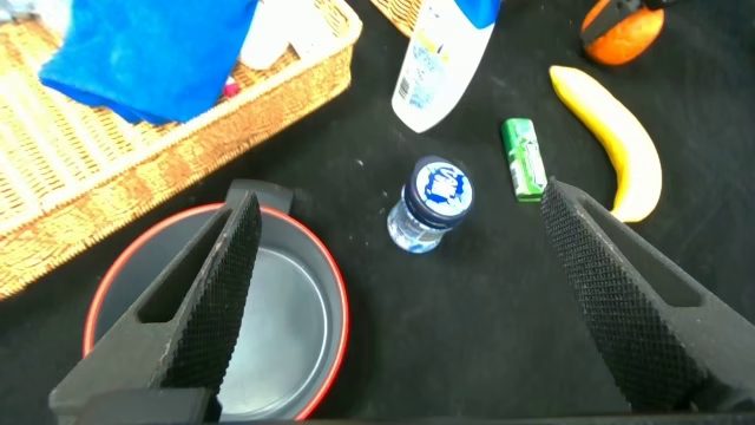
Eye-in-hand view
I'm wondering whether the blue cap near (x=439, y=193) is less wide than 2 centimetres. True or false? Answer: False
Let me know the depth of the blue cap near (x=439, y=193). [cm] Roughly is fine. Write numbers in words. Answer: Twenty-six centimetres
